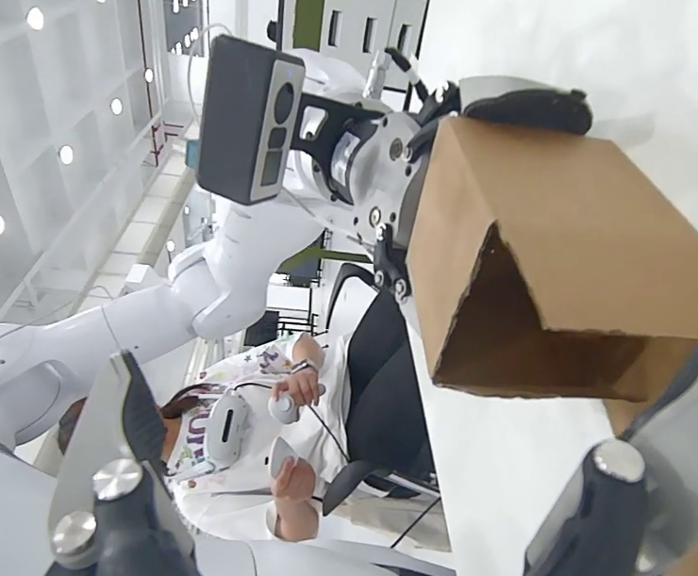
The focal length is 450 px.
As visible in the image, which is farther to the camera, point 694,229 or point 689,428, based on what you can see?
point 694,229

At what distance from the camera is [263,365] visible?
3.600 ft

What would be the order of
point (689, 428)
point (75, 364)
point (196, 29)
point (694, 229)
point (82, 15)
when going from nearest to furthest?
1. point (689, 428)
2. point (694, 229)
3. point (75, 364)
4. point (82, 15)
5. point (196, 29)

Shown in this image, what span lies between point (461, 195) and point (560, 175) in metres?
0.038

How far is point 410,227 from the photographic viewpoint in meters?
0.245

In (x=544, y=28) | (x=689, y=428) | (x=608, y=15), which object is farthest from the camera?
(x=544, y=28)

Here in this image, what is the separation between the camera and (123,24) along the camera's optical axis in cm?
615.0

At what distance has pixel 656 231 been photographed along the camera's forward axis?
0.141 m

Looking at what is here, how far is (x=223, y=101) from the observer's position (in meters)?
0.198

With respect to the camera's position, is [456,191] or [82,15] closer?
[456,191]

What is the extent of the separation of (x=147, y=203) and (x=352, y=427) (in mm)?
6552

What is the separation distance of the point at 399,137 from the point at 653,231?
14.2 cm

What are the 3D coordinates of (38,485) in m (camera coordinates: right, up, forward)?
(-0.291, -0.182, 0.413)

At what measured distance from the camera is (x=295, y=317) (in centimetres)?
565.9

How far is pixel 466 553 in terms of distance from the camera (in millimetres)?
331

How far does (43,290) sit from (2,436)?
5.903 m

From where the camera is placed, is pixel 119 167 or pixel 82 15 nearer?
pixel 82 15

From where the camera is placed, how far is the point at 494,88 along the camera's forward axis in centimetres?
18.0

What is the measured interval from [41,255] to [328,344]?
5.559 meters

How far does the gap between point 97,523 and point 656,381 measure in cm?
17.5

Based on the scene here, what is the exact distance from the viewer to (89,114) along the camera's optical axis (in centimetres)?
590.8

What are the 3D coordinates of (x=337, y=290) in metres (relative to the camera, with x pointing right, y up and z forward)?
(-0.029, -0.003, 1.087)

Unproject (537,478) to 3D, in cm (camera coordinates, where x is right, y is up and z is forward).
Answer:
(10.7, -10.8, 23.9)
